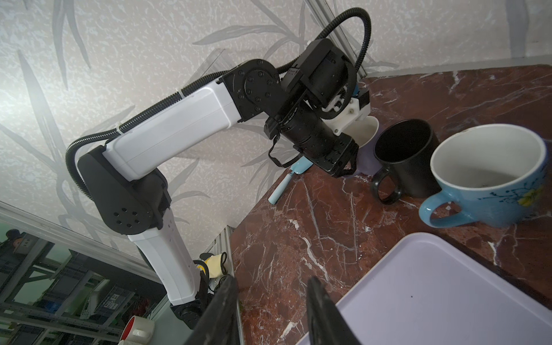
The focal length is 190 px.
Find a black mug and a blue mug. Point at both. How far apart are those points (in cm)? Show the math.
Black mug: pixel (407, 143), depth: about 33.8 cm
Blue mug: pixel (487, 164), depth: about 24.7 cm
Offset in the image plane: about 5.4 cm
Depth offset = 33.8 - 24.7 = 9.1 cm
Total distance = sqrt(offset in the image plane^2 + depth offset^2) = sqrt(5.4^2 + 9.1^2) = 10.6 cm
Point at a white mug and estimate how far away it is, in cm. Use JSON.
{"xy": [139, 329], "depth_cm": 68.5}
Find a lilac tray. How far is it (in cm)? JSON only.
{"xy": [428, 297], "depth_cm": 25.0}
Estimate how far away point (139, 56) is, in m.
0.528
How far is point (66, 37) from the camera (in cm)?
47.5
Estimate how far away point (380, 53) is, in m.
0.579
